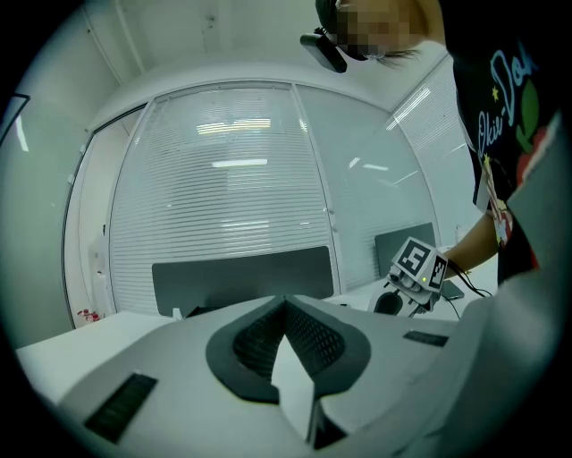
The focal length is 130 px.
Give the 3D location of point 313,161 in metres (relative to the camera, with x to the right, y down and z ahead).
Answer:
(0.157, -0.366, 0.711)

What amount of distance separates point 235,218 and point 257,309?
55.4 cm

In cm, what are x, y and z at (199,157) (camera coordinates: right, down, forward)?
(-45.7, -36.4, 60.3)

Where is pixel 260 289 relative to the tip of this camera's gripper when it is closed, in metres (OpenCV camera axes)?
(-0.107, 0.200, 0.394)

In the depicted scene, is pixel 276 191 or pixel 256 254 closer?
pixel 256 254

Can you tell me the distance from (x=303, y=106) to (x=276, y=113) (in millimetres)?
232

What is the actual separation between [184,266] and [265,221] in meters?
0.397

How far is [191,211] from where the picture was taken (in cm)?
55.0

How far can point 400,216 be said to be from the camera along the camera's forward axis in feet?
2.535

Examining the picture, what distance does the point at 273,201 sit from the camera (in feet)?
2.057

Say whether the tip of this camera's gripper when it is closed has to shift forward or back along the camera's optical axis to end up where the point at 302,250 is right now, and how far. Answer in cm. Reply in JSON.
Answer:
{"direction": "forward", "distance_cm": 45.4}

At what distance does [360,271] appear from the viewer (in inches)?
25.10

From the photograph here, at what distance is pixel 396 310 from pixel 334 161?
0.783 m

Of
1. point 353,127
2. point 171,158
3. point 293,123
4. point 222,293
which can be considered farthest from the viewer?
point 353,127

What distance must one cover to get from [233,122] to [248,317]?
3.201 feet

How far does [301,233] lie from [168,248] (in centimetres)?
62.5

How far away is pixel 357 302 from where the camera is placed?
466 mm

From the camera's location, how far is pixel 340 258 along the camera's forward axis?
24.38 inches

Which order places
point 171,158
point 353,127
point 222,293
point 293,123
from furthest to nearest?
point 353,127, point 293,123, point 171,158, point 222,293

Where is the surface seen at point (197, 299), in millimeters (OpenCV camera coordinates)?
(-356, 296, 447)

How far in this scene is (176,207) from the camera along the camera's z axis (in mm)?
538

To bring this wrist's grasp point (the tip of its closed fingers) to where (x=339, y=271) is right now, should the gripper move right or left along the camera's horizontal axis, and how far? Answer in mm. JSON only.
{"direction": "right", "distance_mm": 250}

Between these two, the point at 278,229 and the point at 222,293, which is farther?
the point at 278,229

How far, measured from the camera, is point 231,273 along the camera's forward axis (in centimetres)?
49.4

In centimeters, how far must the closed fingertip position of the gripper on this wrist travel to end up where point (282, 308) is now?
2.4

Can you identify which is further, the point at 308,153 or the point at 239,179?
the point at 308,153

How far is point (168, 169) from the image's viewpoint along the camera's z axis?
22.00 inches
